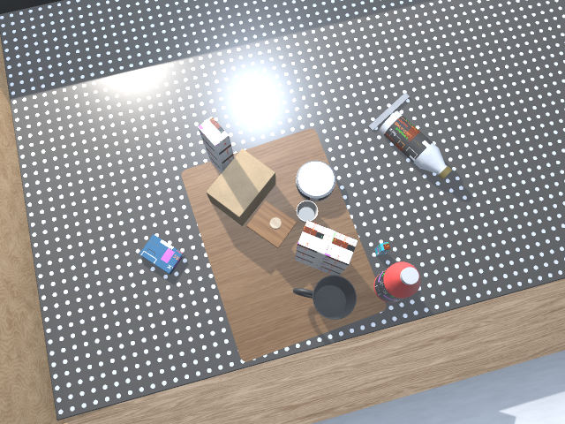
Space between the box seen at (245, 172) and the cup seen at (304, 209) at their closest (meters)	0.071
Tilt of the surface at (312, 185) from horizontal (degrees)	0
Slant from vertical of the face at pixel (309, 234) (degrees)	90
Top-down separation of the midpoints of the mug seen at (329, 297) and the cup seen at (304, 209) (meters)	0.189
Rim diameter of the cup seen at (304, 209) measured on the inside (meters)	0.043
